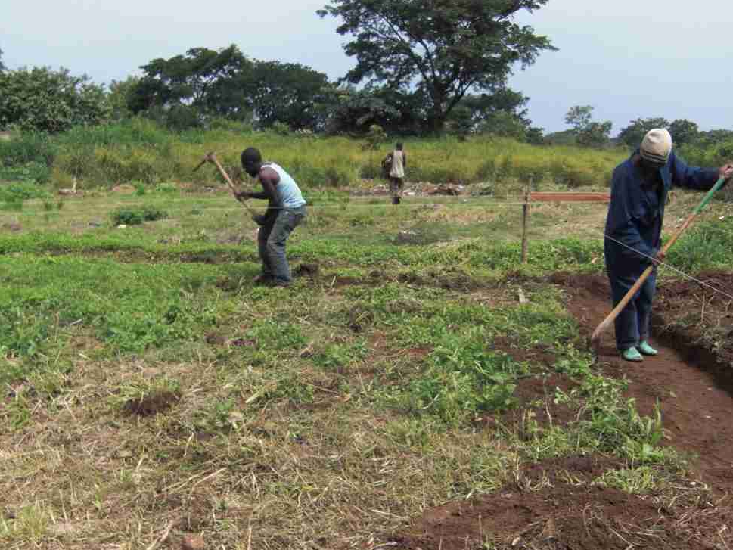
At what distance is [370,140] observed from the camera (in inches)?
842

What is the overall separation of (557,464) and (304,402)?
1.54 metres

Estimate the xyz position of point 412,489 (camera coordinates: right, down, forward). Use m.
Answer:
(0.22, 1.02, 3.29)

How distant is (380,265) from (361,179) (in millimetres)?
9634

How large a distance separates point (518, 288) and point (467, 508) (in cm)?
387

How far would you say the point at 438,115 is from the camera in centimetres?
2821

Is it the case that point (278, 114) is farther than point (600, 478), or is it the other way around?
point (278, 114)

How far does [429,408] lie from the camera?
13.2 ft

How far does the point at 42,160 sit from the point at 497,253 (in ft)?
45.4

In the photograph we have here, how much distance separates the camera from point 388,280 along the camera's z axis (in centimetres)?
713

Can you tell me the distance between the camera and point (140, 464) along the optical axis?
11.6 ft

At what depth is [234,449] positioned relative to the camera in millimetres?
3610

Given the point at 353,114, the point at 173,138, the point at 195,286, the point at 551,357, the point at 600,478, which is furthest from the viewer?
the point at 353,114

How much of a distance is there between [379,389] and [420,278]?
2837mm

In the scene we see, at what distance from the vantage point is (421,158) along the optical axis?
18550 millimetres

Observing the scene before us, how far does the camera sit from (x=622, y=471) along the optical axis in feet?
10.7

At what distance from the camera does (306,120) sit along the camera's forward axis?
3269cm

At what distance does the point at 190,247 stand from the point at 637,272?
19.2 feet

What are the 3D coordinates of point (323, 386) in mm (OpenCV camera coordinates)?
(-274, 708, 4393)

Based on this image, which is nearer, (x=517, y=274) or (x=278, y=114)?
(x=517, y=274)

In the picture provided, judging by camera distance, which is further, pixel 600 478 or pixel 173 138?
pixel 173 138

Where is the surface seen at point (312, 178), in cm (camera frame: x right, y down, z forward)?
(-127, -227, 1617)

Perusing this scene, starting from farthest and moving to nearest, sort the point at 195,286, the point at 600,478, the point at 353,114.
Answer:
the point at 353,114 > the point at 195,286 > the point at 600,478
